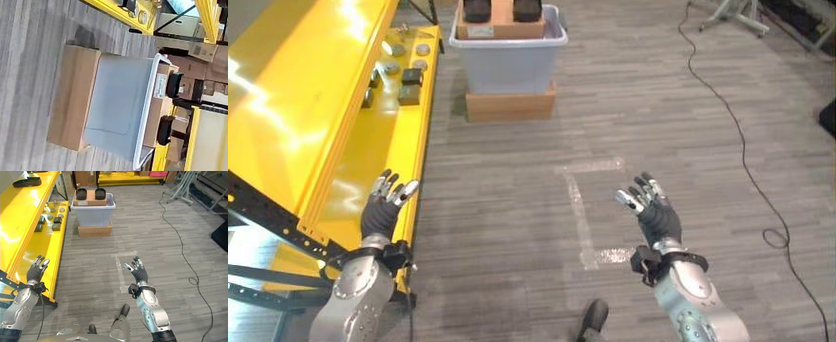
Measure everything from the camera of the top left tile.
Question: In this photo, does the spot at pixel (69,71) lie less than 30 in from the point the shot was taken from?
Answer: no

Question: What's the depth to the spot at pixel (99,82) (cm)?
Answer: That's 134.9 cm.

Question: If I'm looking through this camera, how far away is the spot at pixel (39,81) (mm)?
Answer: 1289 mm.

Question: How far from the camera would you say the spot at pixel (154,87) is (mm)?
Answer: It's roughly 1266 mm from the lens.

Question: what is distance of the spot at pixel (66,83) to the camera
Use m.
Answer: I'd say 1.403 m.

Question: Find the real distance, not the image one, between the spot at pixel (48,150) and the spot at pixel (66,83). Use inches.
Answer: Roughly 15.4 in.

